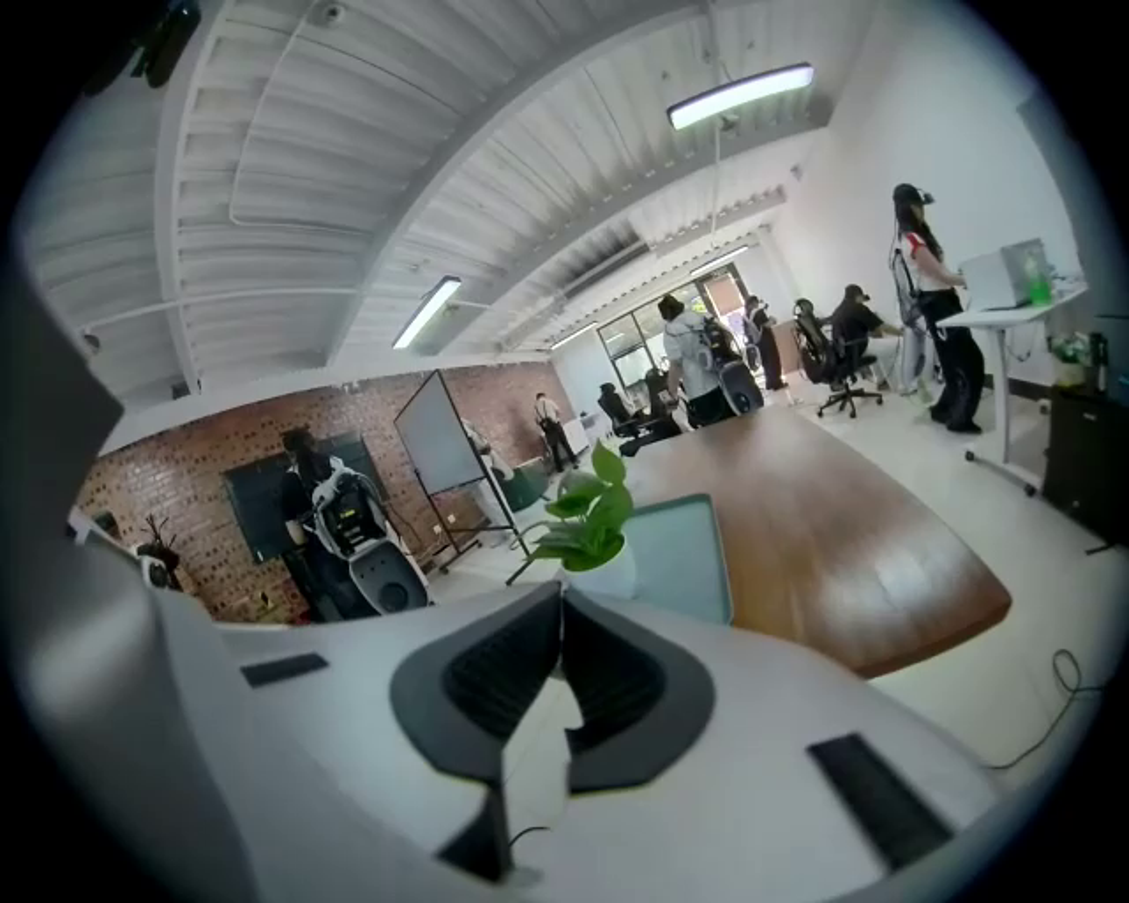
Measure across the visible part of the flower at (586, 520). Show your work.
Real size ~ 15.8 cm
Edges: (569, 569), (612, 452)
Size in the image = sqrt((612 - 569)**2 + (569 - 452)**2) = 125 px
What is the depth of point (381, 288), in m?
2.175
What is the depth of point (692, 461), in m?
0.738
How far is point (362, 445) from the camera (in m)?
2.182
